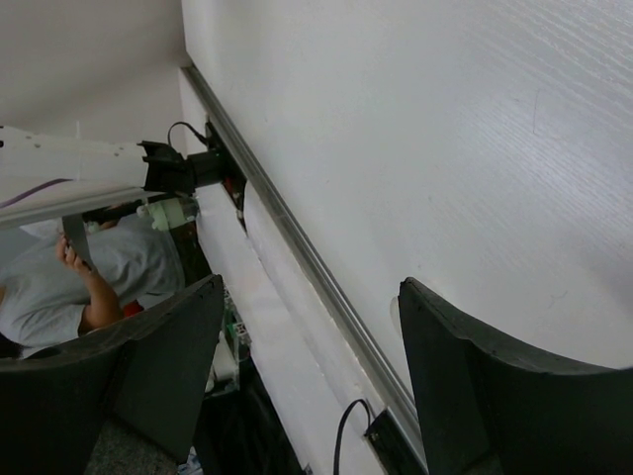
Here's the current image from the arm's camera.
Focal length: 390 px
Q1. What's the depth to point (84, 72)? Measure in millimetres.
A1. 767 millimetres.

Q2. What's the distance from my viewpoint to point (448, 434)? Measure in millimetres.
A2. 89 millimetres.

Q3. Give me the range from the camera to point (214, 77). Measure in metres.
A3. 0.673 metres.

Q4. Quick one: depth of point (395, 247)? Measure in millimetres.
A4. 344 millimetres.

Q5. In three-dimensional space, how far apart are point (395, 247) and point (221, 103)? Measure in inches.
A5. 18.9 inches.

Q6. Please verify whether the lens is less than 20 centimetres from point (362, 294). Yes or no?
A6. No.

